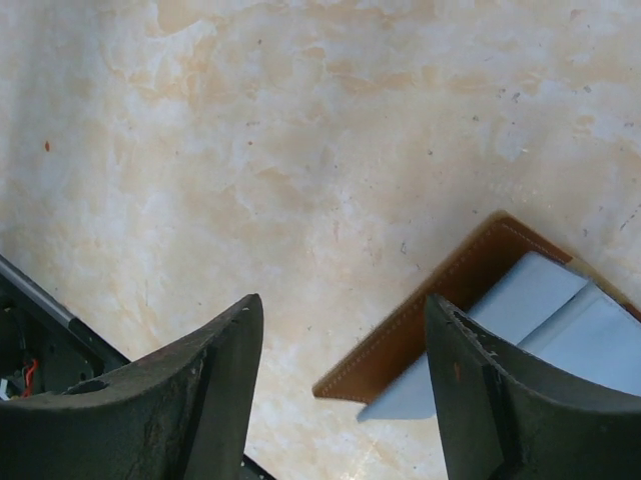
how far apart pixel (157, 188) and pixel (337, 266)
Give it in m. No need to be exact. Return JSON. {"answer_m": 0.14}
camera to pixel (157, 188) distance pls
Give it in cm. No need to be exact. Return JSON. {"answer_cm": 30}
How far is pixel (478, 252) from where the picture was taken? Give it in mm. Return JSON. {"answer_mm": 201}
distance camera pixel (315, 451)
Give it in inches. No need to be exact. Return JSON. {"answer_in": 10}
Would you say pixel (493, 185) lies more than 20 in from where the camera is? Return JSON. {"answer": false}
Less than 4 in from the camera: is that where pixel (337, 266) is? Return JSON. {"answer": false}
